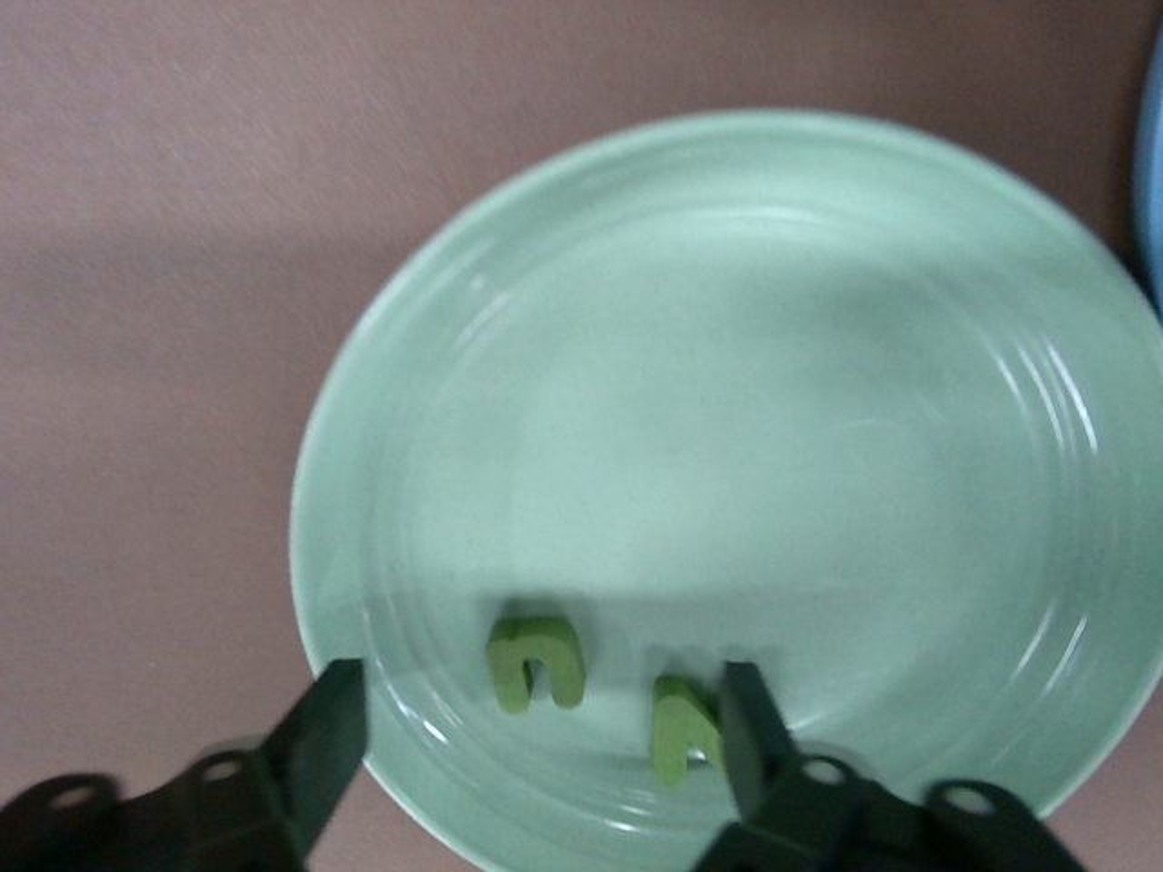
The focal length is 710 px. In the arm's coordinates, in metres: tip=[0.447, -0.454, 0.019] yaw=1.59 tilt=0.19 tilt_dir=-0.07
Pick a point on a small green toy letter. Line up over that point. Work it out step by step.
Small green toy letter: at (518, 640)
Where the gripper would land: (548, 666)
Offset right in the picture ≈ -0.008 m
Offset up in the picture ≈ 0.007 m
Picture right, in the arm's axes = (cos(yaw), sin(yaw)) = (cos(1.59), sin(1.59)) = (-0.019, 1.000)
Picture up, in the arm's axes = (-sin(yaw), cos(yaw)) = (-1.000, -0.019)
Move = offset right × picture right + offset up × picture up = -0.008 × (-0.019, 1.000) + 0.007 × (-1.000, -0.019) = (-0.007, -0.008) m
New position = tip + move = (0.447, -0.454) + (-0.007, -0.008) = (0.440, -0.462) m
Length of the move = √((-0.007)² + (-0.008)²) = 0.011 m
Lined up already (within 0.02 m)? 0.011 < 0.02, so yes
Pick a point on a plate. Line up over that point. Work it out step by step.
Plate: at (785, 391)
Where the gripper would land: (548, 666)
Offset right in the picture ≈ 0.057 m
Offset up in the picture ≈ 0.070 m
Picture right, in the arm's axes = (cos(yaw), sin(yaw)) = (cos(1.59), sin(1.59)) = (-0.019, 1.000)
Picture up, in the arm's axes = (-sin(yaw), cos(yaw)) = (-1.000, -0.019)
Move = offset right × picture right + offset up × picture up = 0.057 × (-0.019, 1.000) + 0.070 × (-1.000, -0.019) = (-0.071, 0.056) m
New position = tip + move = (0.447, -0.454) + (-0.071, 0.056) = (0.376, -0.398) m
Length of the move = √((-0.071)² + 0.056²) = 0.090 m
Lined up already (within 0.02 m)? 0.090 ≥ 0.02, so no
